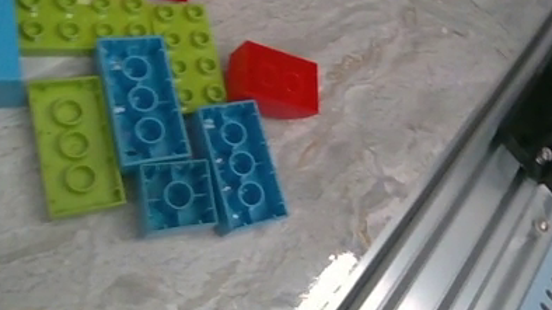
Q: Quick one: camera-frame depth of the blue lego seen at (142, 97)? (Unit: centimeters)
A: Estimated at 27 centimeters.
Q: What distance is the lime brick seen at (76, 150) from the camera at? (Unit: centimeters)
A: Around 25 centimeters.
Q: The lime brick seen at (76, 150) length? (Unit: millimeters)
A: I'd say 64 millimeters.
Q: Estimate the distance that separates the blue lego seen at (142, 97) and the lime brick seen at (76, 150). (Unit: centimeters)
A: Close to 4 centimeters.
